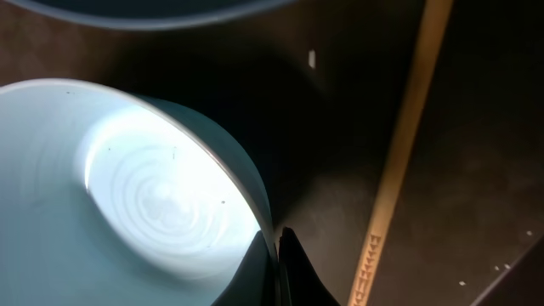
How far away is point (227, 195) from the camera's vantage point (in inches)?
4.77

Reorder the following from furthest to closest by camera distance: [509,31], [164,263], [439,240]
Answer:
[164,263] → [439,240] → [509,31]

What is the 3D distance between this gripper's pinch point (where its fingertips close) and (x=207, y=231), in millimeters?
45

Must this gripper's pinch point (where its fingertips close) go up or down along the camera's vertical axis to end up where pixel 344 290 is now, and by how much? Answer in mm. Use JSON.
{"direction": "down", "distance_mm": 32}

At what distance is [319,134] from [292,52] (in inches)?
1.32

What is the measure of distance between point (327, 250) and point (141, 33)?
12.3 cm

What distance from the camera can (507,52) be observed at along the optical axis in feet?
0.306

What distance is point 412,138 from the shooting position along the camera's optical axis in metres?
0.106

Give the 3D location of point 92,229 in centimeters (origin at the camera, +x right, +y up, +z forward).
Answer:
(-8.7, -3.8, 13.4)

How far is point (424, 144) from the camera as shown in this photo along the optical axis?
0.106 meters

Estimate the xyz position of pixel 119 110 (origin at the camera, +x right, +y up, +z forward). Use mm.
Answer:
(-63, 18, 116)

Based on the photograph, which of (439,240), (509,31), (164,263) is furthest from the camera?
(164,263)

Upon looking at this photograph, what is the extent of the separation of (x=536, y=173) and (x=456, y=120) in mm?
37

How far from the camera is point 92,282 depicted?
0.128 metres

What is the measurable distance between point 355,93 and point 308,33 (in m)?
0.028

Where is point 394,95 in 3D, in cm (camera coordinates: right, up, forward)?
(4.7, 2.1, 10.3)

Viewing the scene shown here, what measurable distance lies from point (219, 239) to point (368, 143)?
0.079m

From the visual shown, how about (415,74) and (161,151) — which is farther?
(161,151)

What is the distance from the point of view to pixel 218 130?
0.370 ft

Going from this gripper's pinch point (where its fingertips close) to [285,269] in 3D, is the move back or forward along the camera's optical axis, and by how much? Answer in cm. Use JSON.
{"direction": "back", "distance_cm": 2.7}

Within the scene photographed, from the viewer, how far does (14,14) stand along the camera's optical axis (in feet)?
0.380

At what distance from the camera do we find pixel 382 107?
10.5 cm

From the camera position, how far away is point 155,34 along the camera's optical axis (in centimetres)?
11.0

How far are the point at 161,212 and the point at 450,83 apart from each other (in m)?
0.131

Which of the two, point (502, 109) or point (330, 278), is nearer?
point (502, 109)

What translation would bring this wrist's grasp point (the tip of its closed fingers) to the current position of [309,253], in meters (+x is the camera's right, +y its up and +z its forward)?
(0.019, -0.013, 0.034)
